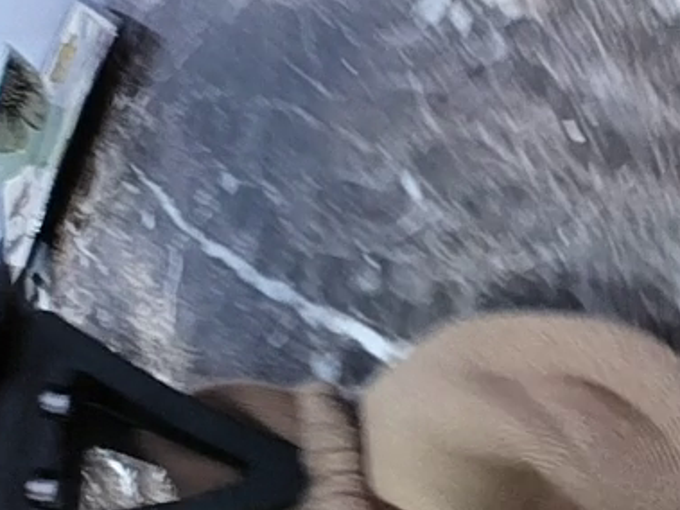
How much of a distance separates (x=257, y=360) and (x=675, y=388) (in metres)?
0.13

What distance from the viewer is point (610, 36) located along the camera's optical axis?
120 millimetres

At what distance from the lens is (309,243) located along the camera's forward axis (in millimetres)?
183

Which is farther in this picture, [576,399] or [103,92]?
[103,92]

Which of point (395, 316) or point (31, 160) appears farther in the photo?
point (31, 160)

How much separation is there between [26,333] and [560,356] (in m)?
0.12

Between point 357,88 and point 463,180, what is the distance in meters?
0.06

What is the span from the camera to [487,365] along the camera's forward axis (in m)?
0.11

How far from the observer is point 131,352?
263 millimetres

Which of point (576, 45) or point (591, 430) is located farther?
point (576, 45)

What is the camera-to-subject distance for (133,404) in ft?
0.45

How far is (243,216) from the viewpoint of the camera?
0.705ft

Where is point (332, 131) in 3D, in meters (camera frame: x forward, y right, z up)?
(0.186, -0.002, 0.038)

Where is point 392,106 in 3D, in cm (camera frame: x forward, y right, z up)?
(16.8, 1.4, 4.1)

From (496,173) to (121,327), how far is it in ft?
0.68

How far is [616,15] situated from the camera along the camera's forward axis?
0.391 ft

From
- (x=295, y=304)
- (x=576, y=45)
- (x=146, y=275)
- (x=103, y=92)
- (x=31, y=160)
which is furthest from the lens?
(x=31, y=160)

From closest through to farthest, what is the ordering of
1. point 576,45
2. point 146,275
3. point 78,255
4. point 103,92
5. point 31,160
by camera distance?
1. point 576,45
2. point 146,275
3. point 78,255
4. point 103,92
5. point 31,160

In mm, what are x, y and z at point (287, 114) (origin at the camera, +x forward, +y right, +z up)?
(209, -18, 49)

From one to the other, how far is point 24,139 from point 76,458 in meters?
0.36

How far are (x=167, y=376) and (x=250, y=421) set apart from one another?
3.91 inches

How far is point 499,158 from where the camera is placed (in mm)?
136

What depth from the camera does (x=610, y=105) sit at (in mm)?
117
